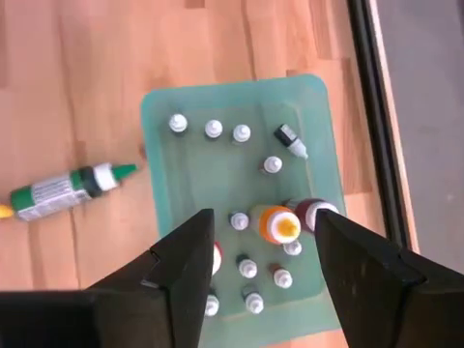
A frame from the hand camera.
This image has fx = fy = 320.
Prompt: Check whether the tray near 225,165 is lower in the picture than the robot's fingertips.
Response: No.

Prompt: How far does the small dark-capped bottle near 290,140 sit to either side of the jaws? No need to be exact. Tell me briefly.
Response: Roughly 4 cm right for the small dark-capped bottle near 290,140.

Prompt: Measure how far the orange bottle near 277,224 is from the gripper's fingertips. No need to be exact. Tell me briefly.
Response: Something like 17 cm.

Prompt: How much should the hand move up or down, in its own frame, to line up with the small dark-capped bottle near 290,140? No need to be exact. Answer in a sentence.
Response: The TCP, moving up or down in the gripper's frame to center on the small dark-capped bottle near 290,140, needs to go 4 cm down.

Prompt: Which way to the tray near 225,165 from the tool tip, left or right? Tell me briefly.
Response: The tray near 225,165? left.

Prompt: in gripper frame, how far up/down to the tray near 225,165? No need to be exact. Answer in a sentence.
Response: The up/down offset of the tray near 225,165 from the tool axis, in the gripper's frame, is 6 cm down.

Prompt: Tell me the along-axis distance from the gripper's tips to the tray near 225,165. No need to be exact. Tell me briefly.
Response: Estimated 25 cm.

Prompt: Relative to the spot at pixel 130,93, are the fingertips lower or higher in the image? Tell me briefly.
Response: The fingertips are lower in the image.

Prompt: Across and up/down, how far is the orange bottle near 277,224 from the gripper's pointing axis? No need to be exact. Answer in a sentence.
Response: The alignment correction needed for the orange bottle near 277,224 in the tool frame is 2 cm right and 8 cm down.

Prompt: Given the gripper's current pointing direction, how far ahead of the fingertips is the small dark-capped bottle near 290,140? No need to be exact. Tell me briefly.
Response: 26 cm more.

